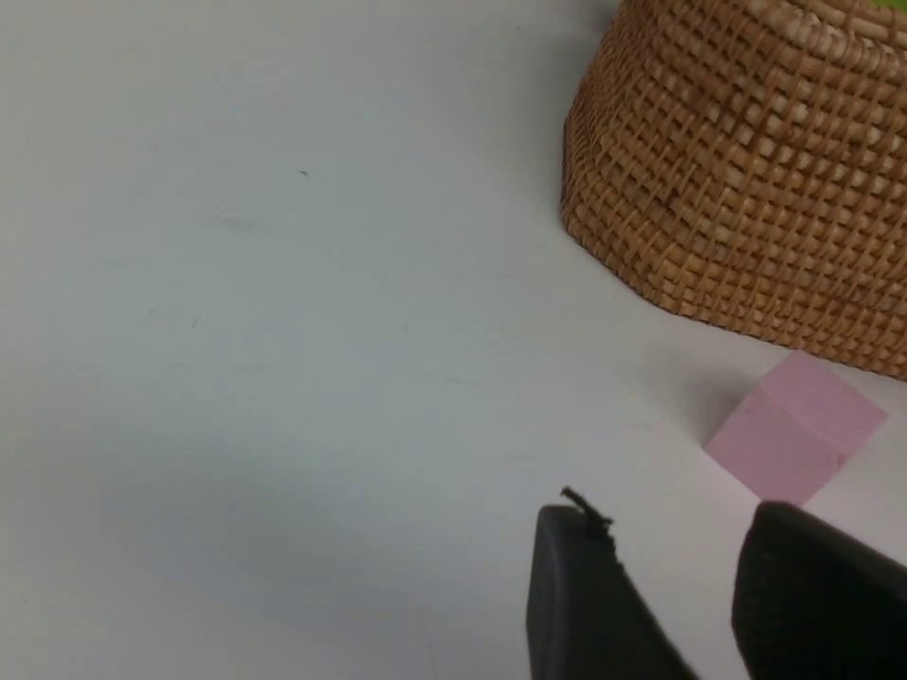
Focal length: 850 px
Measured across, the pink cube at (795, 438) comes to forty-eight millimetres.
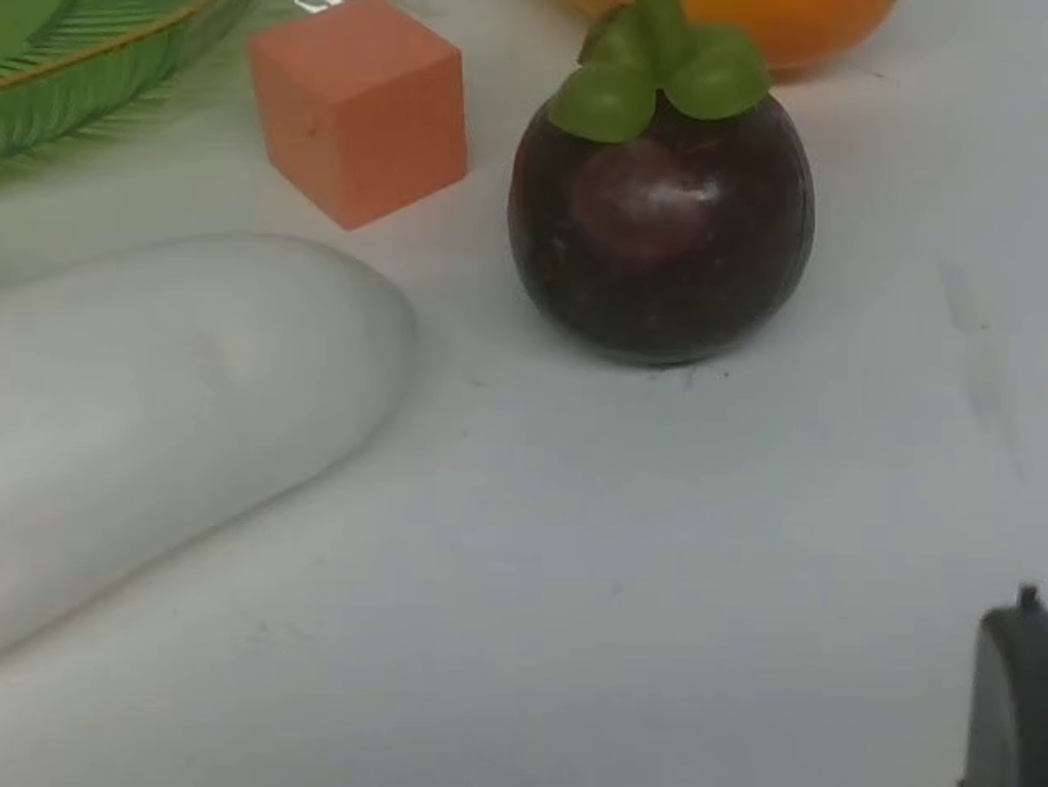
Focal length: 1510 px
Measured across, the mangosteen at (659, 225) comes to sixty-three millimetres.
